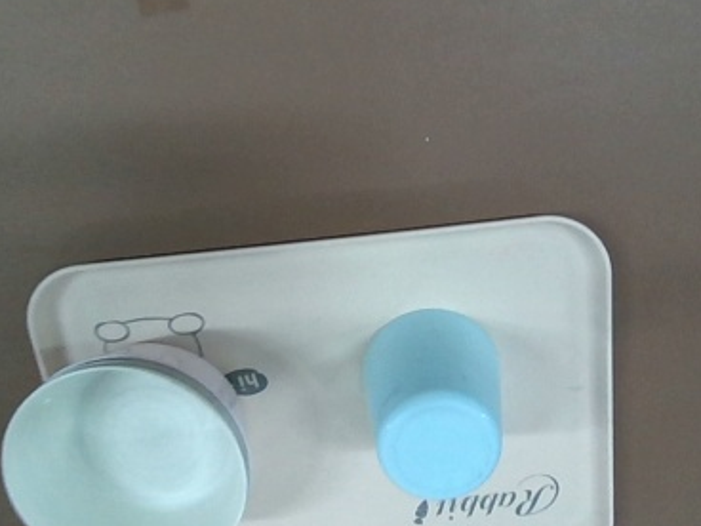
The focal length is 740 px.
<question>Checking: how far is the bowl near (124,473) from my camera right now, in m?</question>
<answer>The bowl near (124,473) lies at roughly 0.410 meters from the camera.</answer>
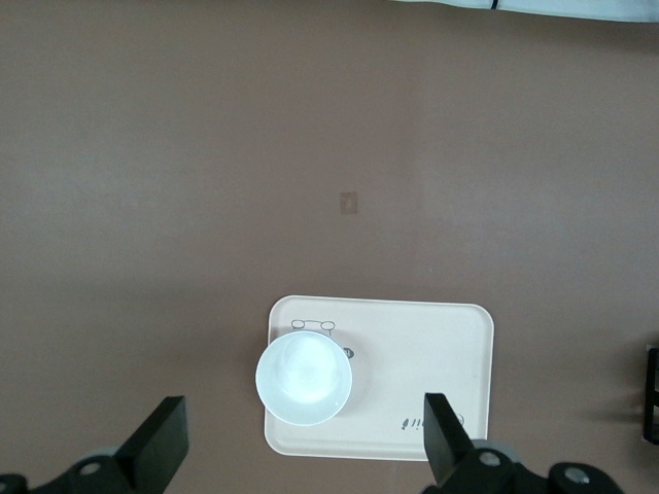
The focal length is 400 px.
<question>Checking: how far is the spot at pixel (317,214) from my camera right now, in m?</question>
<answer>The spot at pixel (317,214) lies at roughly 0.546 meters from the camera.</answer>
